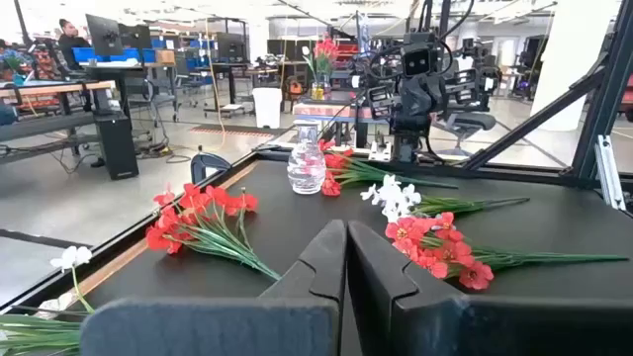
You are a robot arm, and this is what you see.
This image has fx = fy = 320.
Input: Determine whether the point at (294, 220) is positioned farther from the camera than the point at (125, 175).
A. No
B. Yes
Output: A
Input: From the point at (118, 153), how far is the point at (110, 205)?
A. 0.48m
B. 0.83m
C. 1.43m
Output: B
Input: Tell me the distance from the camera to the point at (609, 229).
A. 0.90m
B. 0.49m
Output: B
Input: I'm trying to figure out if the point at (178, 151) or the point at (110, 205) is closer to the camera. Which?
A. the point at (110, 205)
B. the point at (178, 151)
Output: A
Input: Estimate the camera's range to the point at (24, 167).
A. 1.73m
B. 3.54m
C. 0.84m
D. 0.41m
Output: B
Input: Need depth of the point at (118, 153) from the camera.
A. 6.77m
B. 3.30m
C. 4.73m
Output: B
